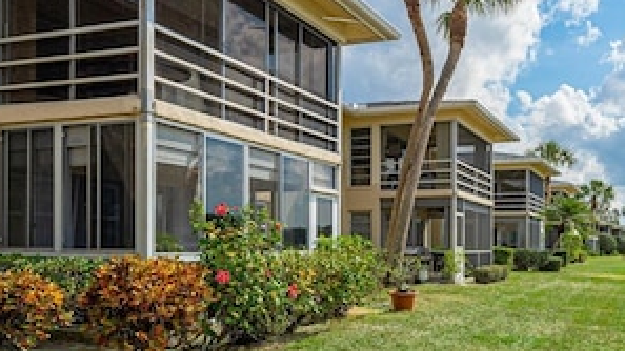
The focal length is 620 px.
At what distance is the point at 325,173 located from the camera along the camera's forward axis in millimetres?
13976

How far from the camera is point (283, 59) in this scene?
41.8 ft

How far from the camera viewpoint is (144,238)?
29.0 feet

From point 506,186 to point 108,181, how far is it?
2962 centimetres

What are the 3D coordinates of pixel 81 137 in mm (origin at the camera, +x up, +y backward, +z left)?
(550, -9395, 3214)

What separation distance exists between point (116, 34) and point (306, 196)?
16.7 ft

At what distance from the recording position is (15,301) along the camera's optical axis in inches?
274

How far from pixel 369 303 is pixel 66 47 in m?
7.33

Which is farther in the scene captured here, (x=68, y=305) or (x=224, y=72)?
(x=224, y=72)

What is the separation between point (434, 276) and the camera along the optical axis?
66.8 feet

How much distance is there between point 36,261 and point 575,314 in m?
9.40

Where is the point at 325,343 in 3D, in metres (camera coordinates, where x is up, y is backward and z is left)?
(-2.22, -8.27, -0.21)

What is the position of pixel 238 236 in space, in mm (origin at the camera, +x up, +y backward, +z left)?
(-740, -7769, 846)

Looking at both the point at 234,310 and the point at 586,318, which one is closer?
the point at 234,310

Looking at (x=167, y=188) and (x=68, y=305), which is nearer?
(x=68, y=305)

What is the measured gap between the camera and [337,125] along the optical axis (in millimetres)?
14538

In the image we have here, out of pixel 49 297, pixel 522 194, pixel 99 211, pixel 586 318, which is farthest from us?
pixel 522 194

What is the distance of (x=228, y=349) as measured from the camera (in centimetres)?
791

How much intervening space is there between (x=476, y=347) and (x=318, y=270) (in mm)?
2598

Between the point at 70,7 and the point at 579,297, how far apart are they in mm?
12866

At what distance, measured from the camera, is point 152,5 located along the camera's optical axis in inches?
355

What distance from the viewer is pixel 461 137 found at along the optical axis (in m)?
24.1

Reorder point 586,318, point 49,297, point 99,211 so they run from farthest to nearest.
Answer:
1. point 586,318
2. point 99,211
3. point 49,297
